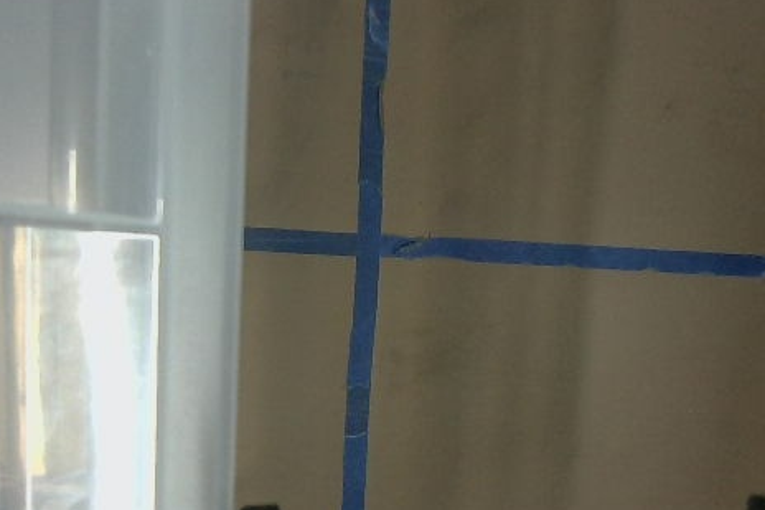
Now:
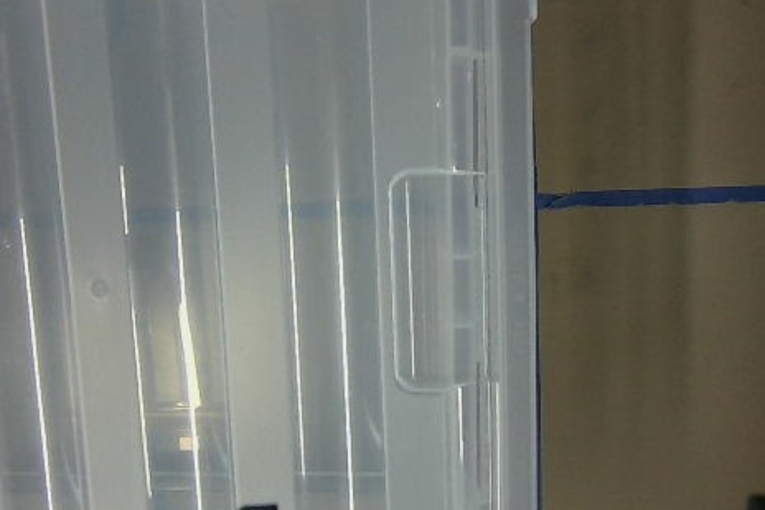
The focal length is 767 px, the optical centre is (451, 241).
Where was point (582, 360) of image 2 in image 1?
[426, 474]
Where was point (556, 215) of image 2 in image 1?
[405, 267]
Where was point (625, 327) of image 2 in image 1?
[490, 432]
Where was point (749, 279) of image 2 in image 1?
[664, 379]
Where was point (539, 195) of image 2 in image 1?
[380, 234]
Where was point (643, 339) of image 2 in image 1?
[514, 450]
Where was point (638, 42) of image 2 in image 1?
[541, 31]
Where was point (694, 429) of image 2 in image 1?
out of view
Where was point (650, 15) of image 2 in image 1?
out of view
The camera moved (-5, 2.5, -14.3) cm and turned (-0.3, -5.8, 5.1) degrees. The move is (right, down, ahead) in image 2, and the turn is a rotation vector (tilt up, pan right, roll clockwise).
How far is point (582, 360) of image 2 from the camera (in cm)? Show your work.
In image 1: (426, 474)
Lens distortion: small
Corrected for the turn = (426, 474) rotated by (0.3, 5.8, -5.1) degrees = (524, 468)
Parallax in y = 468 - 360 = 108 px
Pixels from centre = 468 - 241 = 227 px
Depth = (focal length × move down - pixels from centre × move ahead) / parallax = (767 × 2.5 - 227 × (-14.3)) / 108 = (1917.5 - (-3246.1)) / 108 = 5163.6 / 108 = 47.8 cm
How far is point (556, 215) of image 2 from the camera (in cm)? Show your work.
In image 1: (405, 267)
Lens distortion: small
Corrected for the turn = (405, 267) rotated by (0.3, 5.8, -5.1) degrees = (485, 263)
Parallax in x = 485 - 556 = -71 px
Pixels from centre = 485 - 451 = 34 px
Depth = (focal length × move right - pixels from centre × move ahead) / parallax = (767 × (-5) - 34 × (-14.3)) / (-71) = (-3835 - (-486.2)) / (-71) = -3348.8 / (-71) = 47.2 cm
